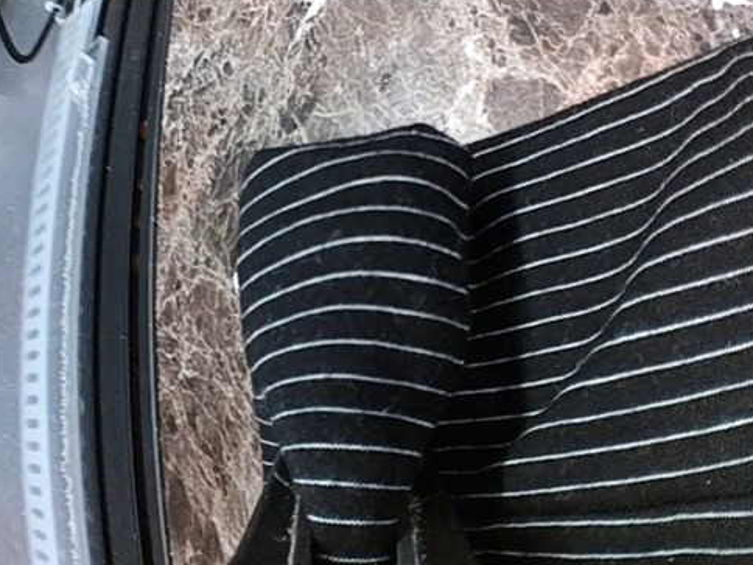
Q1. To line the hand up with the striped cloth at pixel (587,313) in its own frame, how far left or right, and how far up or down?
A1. To center the striped cloth at pixel (587,313) on the tool axis, the gripper moves 0.039 m to the right and 0.037 m up.

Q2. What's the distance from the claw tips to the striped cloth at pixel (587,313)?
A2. The fingertips are 0.054 m from the striped cloth at pixel (587,313).

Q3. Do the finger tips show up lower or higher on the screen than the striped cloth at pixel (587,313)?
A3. The finger tips are lower in the camera image.

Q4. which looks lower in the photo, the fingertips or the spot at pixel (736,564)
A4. The spot at pixel (736,564) is lower in the photo.

